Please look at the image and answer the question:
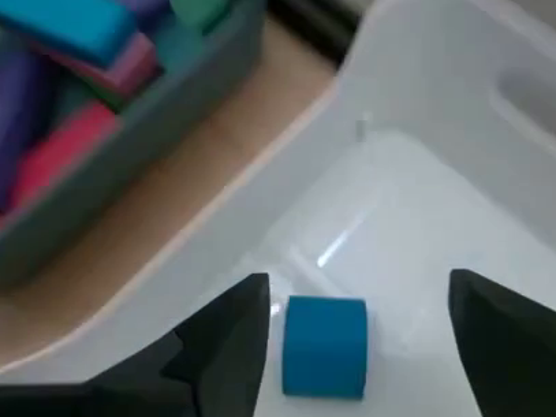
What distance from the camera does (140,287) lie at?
7.35 inches

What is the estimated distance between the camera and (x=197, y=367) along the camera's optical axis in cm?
6.3

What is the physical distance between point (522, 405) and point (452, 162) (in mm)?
134

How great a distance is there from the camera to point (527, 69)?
0.131 metres

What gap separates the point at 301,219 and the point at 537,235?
0.322ft

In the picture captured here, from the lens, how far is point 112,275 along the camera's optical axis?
18.9 centimetres

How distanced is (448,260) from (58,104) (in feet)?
0.614

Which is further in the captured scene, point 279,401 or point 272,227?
point 272,227

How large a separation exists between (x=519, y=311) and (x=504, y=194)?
0.108m

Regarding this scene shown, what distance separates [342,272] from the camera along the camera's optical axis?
18.0 cm

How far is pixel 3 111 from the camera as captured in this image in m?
0.185

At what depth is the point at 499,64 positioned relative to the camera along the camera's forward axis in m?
0.135

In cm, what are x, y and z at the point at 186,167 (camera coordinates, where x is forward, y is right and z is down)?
(20.2, -4.1, -1.8)

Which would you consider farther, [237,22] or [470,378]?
[237,22]

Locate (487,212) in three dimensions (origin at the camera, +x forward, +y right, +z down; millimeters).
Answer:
(183, 90, 2)

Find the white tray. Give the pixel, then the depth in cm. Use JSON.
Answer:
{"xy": [530, 213], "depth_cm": 16.7}

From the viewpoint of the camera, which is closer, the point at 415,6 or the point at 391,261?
the point at 415,6

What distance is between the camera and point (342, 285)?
0.587 ft
